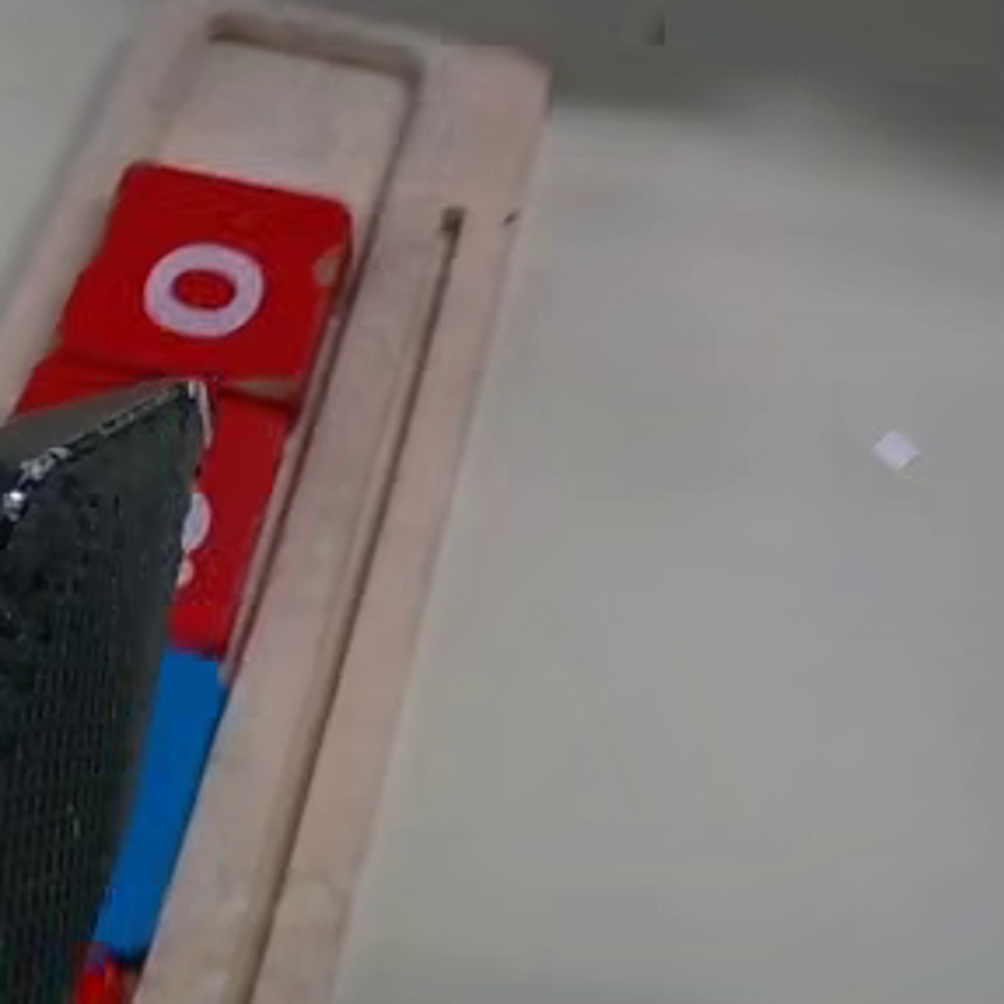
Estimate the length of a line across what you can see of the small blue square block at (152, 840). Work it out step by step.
Real size ≈ 3.0 cm
Edge pixels: (123, 959), (198, 660)
Apparent size = √((198 - 123)² + (959 - 660)²) = 308 px
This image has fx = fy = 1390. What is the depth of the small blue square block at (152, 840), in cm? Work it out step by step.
Depth = focal length · real size / apparent size = 1390 · 3.0 / 308 = 13.5 cm
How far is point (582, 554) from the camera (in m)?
0.171
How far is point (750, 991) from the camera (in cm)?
14.6
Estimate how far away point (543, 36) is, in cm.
21.4
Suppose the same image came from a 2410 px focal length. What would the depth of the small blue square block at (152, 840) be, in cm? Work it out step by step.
Depth = focal length · real size / apparent size = 2410 · 3.0 / 308 = 23.5 cm
